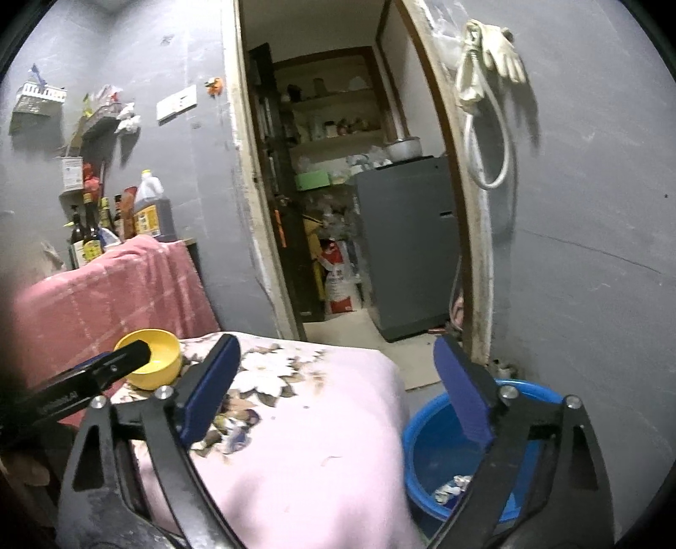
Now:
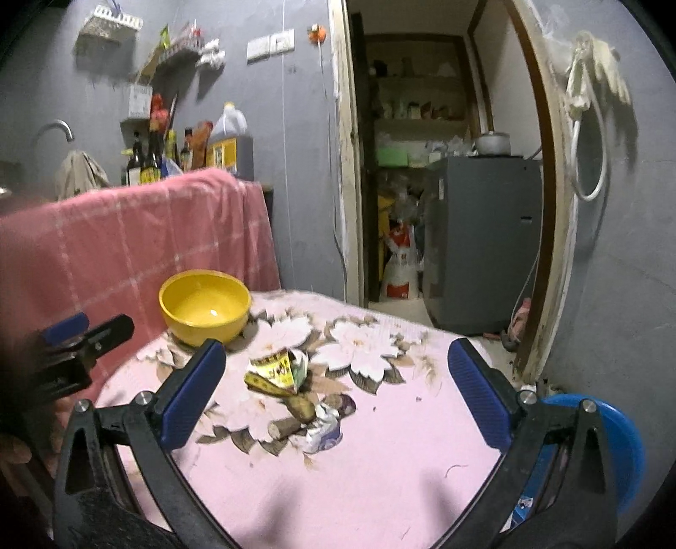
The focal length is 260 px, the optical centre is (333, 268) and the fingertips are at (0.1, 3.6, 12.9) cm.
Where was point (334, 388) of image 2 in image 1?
[245, 406]
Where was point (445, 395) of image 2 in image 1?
[328, 401]
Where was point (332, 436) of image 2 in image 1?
[239, 440]
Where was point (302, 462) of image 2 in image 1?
[222, 460]
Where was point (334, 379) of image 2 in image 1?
[245, 399]
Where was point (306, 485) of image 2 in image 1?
[227, 477]
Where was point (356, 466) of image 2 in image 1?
[261, 460]
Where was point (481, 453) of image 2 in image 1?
[357, 446]
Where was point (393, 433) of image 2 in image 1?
[286, 434]
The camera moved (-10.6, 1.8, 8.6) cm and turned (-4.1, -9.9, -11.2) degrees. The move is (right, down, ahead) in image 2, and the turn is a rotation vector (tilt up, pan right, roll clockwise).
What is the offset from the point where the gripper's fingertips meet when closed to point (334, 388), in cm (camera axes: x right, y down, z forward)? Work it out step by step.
Same point in image 1: (245, 406)
Lens distortion: too large to triangulate
Depth ≈ 27.4 cm
Right of the camera ≈ 0.2 cm
Down from the camera ≈ 13.7 cm
Offset = (right, down, depth) − fingertips = (0.2, 13.7, 27.4) − (0.1, 3.6, 12.9) = (0.1, 10.1, 14.5) cm
Between the fingers? no
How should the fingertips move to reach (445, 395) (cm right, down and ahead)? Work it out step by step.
Same point in image 1: (328, 401)
Lens distortion: too large to triangulate
Depth ≈ 24.2 cm
Right of the camera ≈ 12.3 cm
Down from the camera ≈ 13.9 cm
Offset = (right, down, depth) − fingertips = (12.3, 13.9, 24.2) − (0.1, 3.6, 12.9) = (12.2, 10.3, 11.3) cm
Between the fingers? no
